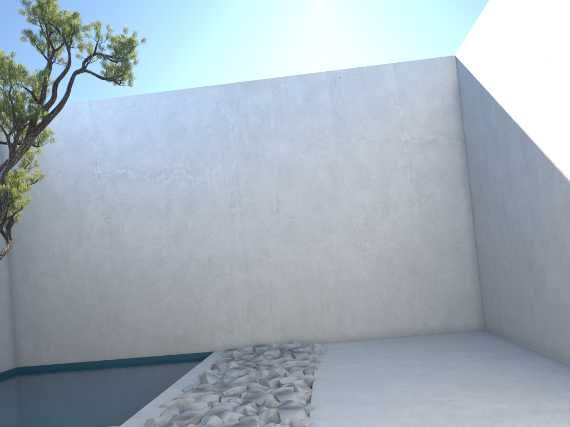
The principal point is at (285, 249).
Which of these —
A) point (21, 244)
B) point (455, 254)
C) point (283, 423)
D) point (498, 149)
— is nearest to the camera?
point (283, 423)

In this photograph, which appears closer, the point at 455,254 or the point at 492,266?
the point at 492,266

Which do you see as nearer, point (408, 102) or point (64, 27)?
point (64, 27)

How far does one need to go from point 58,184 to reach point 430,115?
3942mm

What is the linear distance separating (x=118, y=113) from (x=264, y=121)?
1.55m

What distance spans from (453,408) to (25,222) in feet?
15.4

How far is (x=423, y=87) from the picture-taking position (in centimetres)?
495

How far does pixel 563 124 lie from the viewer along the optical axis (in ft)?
9.66

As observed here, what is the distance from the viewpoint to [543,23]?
3.08 metres

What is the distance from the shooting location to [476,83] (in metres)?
4.38

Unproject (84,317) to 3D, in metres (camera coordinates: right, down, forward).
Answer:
(-2.10, 0.72, 5.18)

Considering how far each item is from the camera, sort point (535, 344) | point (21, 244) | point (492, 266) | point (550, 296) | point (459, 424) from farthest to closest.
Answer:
point (21, 244), point (492, 266), point (535, 344), point (550, 296), point (459, 424)

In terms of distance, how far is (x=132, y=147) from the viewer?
204 inches

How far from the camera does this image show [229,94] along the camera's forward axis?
16.8 feet

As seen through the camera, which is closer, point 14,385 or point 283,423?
point 283,423

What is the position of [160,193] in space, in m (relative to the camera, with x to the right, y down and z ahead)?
(-1.30, -0.59, 5.15)

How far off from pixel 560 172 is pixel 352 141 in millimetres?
2297

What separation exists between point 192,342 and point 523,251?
3.21 metres

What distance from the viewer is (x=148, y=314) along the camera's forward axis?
5.12 meters

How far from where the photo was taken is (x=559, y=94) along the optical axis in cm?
296

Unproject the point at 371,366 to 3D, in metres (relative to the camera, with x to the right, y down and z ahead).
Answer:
(0.64, 0.87, 3.66)

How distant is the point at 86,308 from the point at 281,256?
2.14 metres

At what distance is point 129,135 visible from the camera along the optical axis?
5.19 m
